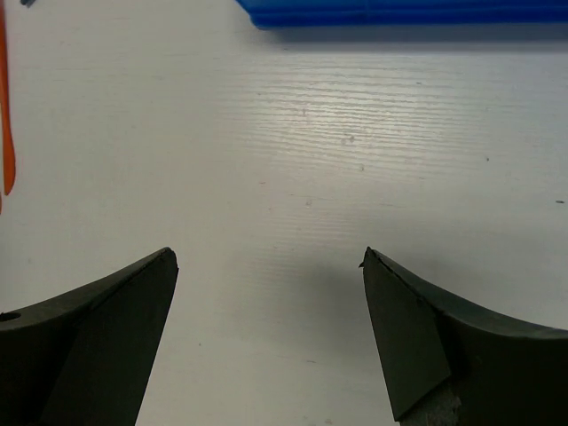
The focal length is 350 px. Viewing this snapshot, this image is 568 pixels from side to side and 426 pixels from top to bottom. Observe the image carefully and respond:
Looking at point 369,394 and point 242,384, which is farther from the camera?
point 242,384

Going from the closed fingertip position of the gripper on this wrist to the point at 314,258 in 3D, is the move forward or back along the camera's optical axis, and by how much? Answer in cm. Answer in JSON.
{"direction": "forward", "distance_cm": 12.2}

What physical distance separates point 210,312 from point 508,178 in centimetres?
25.0

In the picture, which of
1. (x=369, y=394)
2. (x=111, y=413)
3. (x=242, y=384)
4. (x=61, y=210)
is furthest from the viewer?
(x=61, y=210)

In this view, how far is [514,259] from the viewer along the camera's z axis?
0.764 ft

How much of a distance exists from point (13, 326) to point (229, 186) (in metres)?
0.22

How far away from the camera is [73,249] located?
0.34 meters

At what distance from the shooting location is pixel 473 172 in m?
0.23

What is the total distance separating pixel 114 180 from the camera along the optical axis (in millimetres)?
313

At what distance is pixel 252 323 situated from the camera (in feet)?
0.96

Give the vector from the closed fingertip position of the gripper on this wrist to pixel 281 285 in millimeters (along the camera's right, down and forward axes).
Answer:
(4, 38, 132)

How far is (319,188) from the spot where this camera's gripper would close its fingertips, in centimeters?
12.5

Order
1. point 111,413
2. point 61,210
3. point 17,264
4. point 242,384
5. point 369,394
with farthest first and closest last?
1. point 17,264
2. point 61,210
3. point 242,384
4. point 369,394
5. point 111,413

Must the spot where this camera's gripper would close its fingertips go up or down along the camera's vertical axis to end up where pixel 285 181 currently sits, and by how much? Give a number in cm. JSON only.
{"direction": "up", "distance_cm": 4.5}

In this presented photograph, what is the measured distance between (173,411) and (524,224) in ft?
1.10

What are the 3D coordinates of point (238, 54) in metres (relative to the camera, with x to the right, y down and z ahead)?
(-0.036, -0.127, 0.268)

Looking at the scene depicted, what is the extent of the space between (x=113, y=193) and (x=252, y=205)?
136mm

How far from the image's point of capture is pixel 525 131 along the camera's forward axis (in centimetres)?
22.2

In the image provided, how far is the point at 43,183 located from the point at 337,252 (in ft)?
0.96

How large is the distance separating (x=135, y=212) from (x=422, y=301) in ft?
0.92

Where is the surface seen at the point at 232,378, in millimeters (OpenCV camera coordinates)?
(-45, 141, 305)

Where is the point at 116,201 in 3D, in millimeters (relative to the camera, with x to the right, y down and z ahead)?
(-153, -16, 315)

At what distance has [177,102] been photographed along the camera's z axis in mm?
286

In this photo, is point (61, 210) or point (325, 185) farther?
point (61, 210)

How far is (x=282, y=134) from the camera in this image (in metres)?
0.27

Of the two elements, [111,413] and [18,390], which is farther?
[111,413]

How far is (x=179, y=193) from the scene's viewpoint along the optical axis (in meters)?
0.30
